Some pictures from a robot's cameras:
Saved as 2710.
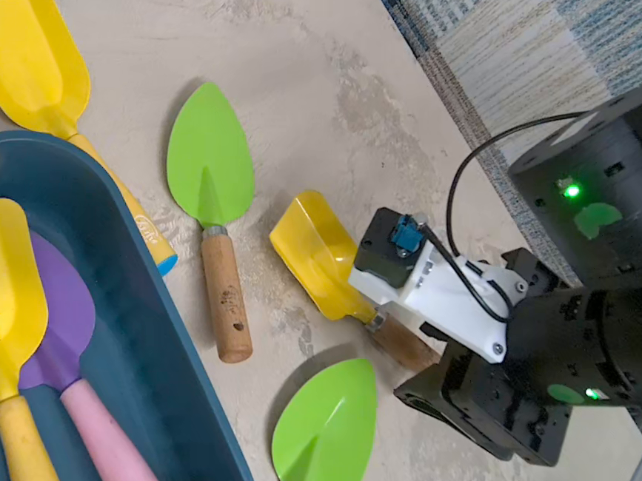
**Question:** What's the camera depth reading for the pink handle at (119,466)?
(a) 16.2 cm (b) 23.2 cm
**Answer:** (b)

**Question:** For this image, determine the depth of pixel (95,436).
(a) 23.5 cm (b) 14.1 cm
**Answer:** (a)

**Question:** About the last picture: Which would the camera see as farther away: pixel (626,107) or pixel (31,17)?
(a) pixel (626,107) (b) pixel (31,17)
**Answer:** (b)

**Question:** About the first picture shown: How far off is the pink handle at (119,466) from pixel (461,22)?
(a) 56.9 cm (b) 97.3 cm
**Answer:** (a)

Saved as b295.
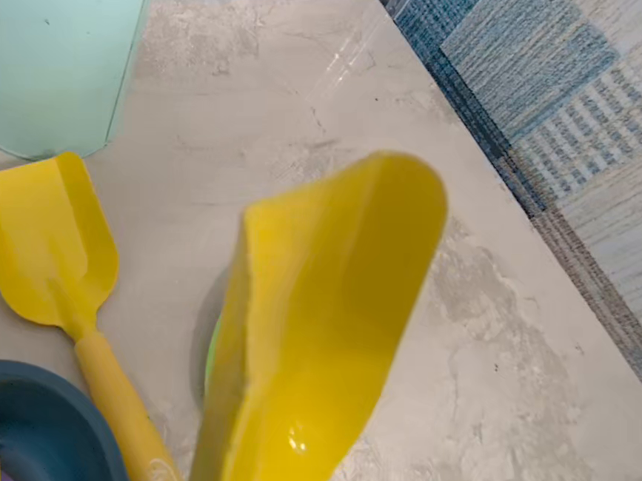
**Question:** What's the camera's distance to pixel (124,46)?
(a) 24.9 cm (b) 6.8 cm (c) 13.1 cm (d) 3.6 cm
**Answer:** (a)

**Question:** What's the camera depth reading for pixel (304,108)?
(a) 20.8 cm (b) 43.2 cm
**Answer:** (b)

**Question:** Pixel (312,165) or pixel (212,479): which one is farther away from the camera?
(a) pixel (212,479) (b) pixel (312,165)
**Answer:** (b)

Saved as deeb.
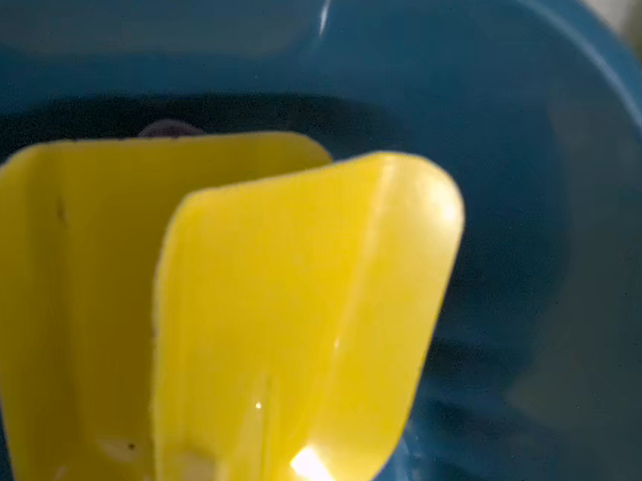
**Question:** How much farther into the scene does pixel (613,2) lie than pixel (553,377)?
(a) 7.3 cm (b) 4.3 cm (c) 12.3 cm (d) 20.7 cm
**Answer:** (a)

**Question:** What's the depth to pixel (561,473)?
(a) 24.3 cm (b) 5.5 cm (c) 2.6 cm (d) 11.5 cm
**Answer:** (d)

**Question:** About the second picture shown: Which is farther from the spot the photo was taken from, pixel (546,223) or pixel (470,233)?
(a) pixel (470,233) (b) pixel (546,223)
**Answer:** (b)

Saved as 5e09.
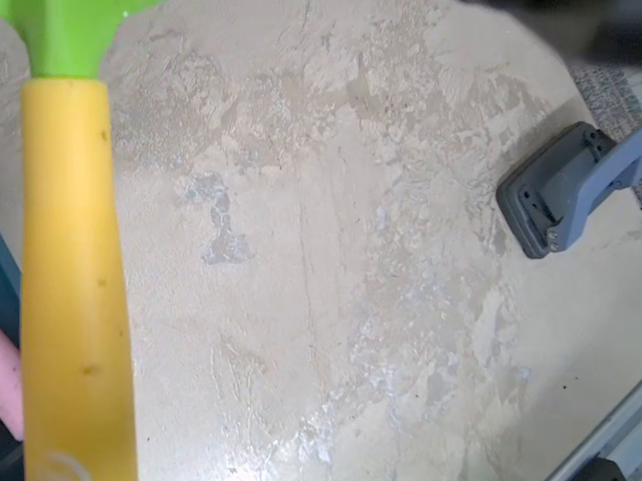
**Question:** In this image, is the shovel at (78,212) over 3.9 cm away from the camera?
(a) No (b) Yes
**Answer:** (b)

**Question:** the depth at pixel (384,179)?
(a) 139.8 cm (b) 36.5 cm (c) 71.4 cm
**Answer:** (b)

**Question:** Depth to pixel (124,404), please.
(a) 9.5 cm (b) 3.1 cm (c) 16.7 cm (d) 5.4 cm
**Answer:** (a)

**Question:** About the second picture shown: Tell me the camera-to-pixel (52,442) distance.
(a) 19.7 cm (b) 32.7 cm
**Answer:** (a)

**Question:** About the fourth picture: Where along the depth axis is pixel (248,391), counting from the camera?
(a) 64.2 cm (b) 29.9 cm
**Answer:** (b)

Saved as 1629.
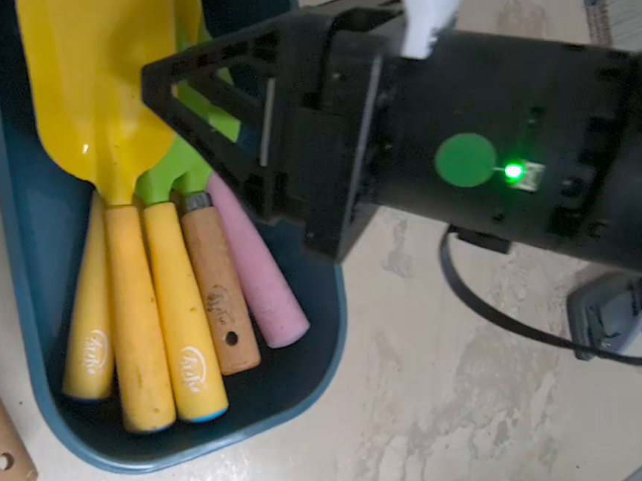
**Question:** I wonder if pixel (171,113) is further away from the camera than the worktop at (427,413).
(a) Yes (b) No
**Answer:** (b)

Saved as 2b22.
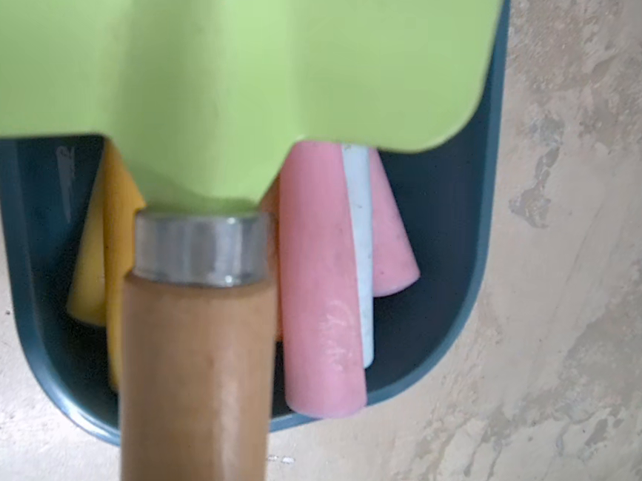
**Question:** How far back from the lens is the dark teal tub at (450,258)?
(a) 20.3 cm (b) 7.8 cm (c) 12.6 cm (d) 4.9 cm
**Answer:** (a)

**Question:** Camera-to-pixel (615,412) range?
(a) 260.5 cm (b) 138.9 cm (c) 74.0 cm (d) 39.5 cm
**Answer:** (d)

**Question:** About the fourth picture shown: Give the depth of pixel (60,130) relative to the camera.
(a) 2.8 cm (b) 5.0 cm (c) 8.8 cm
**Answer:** (c)

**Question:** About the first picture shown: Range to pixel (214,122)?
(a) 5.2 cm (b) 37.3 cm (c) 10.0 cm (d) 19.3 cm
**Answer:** (b)

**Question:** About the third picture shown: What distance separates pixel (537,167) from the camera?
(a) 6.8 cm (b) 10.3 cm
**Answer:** (b)

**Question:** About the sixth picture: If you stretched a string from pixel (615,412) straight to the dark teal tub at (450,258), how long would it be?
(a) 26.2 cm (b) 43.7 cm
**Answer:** (a)

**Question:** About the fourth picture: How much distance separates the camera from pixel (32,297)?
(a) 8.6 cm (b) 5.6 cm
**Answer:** (a)

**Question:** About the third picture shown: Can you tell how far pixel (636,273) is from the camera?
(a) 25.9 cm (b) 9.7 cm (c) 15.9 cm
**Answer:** (b)

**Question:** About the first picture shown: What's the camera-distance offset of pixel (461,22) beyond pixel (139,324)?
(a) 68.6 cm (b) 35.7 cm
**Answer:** (b)

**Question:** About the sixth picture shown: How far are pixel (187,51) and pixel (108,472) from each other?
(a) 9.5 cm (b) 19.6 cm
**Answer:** (b)

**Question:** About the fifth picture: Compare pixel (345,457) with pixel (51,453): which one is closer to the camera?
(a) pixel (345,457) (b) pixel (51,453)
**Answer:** (b)

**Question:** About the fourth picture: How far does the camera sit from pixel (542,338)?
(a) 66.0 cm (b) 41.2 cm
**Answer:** (b)

